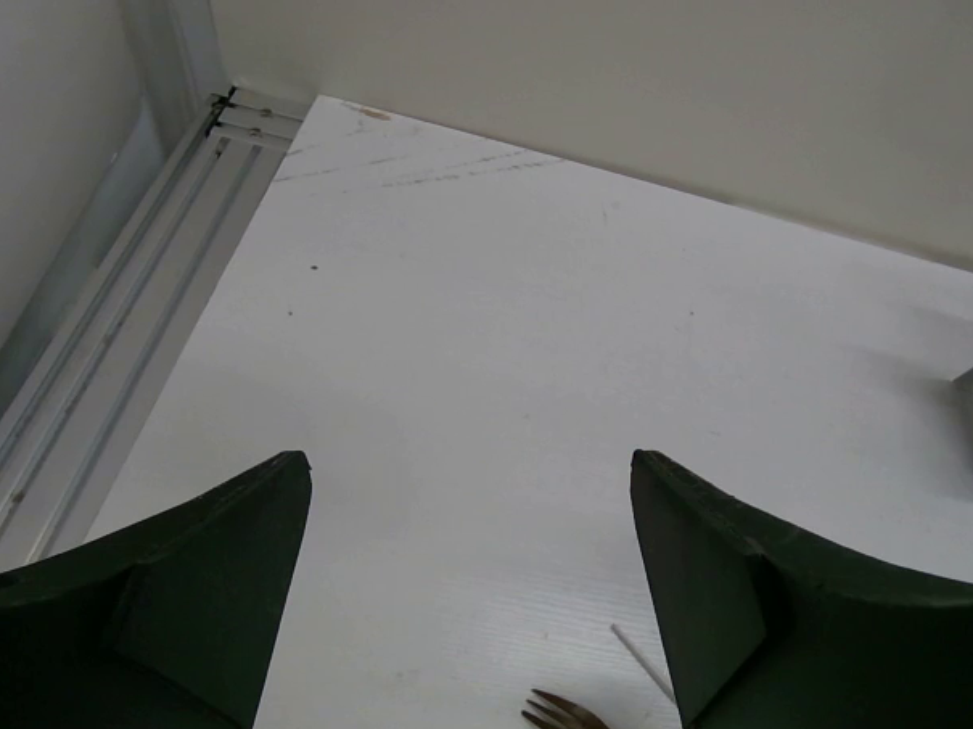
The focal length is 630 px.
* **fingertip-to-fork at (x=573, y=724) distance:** 11.0 in
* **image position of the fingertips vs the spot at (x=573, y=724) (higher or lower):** higher
